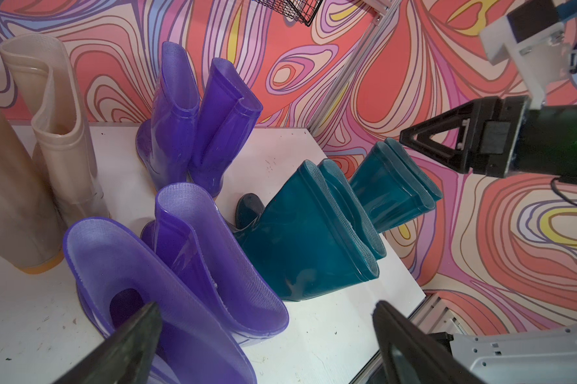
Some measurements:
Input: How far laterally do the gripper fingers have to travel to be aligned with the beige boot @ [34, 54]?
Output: Left 250 mm.
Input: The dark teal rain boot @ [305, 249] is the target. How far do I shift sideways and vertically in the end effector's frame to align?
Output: Right 54 mm, down 113 mm.
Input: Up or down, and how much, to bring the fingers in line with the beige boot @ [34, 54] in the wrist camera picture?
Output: Up 106 mm.
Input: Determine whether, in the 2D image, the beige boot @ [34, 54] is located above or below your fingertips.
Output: Above.
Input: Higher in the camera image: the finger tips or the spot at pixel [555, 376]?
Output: The finger tips.
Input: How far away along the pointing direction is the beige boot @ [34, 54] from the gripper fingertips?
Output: 210 mm.
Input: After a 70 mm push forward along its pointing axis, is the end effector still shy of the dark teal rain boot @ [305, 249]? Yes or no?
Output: Yes.
